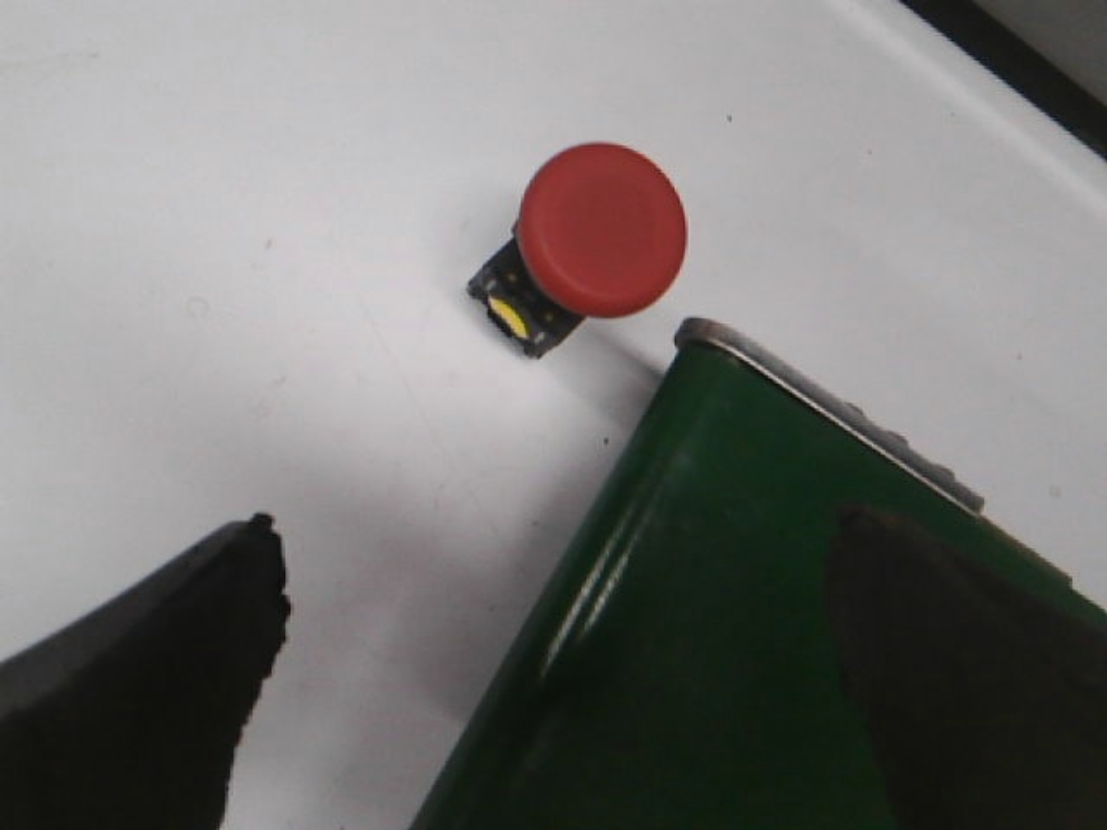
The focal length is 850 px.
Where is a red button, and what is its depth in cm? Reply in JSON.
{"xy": [601, 234], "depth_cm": 18.5}
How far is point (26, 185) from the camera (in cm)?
22.8
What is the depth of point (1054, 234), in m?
0.305
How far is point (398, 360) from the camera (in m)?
0.246
